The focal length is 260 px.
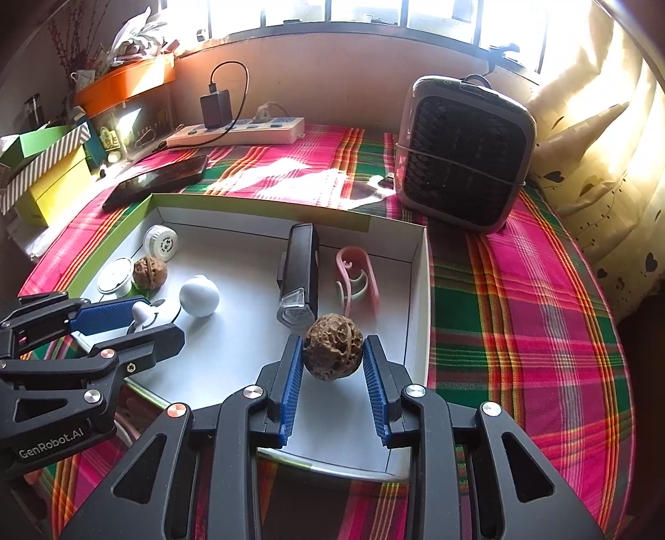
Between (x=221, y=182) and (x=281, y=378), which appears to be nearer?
(x=281, y=378)

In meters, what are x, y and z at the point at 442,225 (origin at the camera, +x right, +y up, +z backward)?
(0.106, 0.050, -0.221)

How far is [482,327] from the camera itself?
0.153 meters

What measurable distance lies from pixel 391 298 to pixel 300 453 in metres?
0.109

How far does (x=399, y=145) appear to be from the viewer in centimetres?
19.9

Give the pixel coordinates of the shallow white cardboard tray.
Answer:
(420, 299)

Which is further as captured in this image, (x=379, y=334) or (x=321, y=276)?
(x=321, y=276)

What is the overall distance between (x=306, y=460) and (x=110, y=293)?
156 mm

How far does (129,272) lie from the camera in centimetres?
13.2

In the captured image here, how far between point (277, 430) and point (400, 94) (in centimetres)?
51.1

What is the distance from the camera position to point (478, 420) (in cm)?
6.2

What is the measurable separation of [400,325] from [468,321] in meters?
0.052

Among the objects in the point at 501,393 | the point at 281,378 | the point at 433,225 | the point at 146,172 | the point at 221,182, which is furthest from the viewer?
the point at 146,172

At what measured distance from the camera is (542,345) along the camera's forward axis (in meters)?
0.141

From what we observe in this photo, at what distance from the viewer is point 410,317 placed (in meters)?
0.152

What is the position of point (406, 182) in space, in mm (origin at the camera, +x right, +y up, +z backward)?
(67, 85, -208)

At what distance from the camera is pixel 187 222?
0.207 metres

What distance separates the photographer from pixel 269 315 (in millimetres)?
154

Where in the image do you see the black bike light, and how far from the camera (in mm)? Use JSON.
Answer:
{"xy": [299, 274], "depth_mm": 141}
